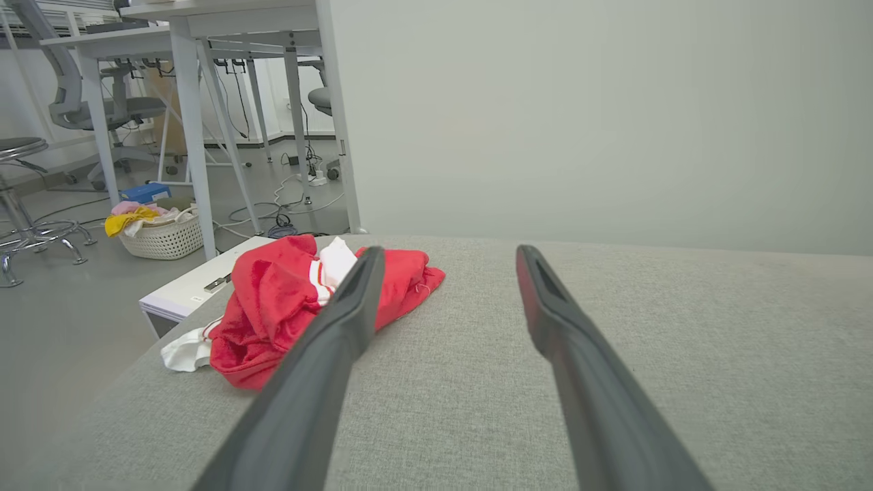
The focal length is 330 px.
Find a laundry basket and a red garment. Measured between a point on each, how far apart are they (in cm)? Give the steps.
Laundry basket: at (165, 241), depth: about 113.4 cm
Red garment: at (274, 307), depth: about 24.5 cm
Difference in the image plane: about 82.1 cm
Depth difference = 113.4 - 24.5 = 88.9 cm
Straight-line distance = sqrt(difference in the image plane^2 + depth difference^2) = sqrt(82.1^2 + 88.9^2) = 121.0 cm
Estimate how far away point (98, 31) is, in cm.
104.8
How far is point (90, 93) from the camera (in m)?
1.20
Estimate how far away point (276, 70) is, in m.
2.93
